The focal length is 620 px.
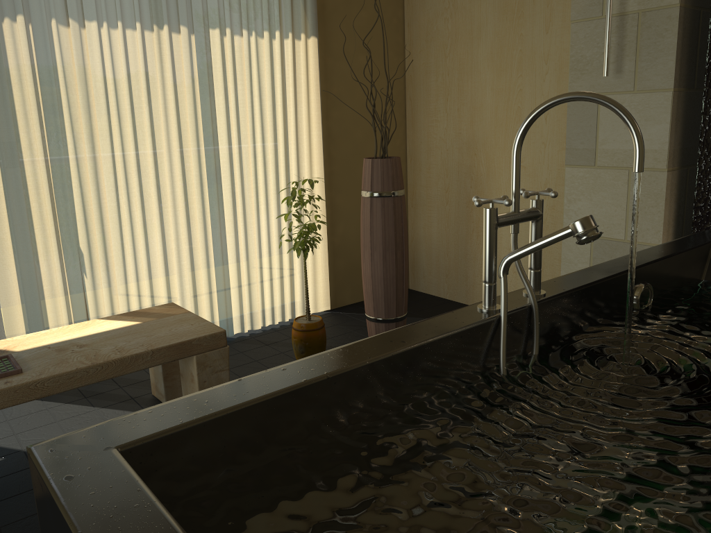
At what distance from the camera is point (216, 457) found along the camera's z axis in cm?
93

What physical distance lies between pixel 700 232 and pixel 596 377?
1099mm

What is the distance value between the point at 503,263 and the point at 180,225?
219 centimetres

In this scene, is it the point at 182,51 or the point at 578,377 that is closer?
the point at 578,377

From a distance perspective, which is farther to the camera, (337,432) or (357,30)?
(357,30)

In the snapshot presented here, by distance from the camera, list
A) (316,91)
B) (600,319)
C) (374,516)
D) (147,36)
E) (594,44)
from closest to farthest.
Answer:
(374,516)
(600,319)
(594,44)
(147,36)
(316,91)

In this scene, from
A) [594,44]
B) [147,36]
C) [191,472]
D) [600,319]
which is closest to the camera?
[191,472]

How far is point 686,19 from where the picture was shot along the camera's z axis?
2.36 meters

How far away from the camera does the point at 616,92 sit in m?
2.56

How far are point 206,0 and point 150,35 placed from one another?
0.35 m

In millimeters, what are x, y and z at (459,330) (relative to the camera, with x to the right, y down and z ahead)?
(209, 148, 1241)

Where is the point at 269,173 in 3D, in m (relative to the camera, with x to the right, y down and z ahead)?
(-0.47, -0.46, 3.39)

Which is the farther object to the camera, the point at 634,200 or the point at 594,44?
the point at 594,44

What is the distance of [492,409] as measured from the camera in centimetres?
113

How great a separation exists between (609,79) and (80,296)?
2538 millimetres

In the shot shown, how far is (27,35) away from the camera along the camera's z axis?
2.57 meters

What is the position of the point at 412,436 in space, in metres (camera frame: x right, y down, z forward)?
(0.10, 0.31, 1.06)

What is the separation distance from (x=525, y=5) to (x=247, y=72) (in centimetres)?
149

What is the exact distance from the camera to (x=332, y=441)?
1053 mm

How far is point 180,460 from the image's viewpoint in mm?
891

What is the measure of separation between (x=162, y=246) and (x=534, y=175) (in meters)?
1.99

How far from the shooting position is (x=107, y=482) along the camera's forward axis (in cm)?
75

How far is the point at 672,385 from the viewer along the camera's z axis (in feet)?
3.94
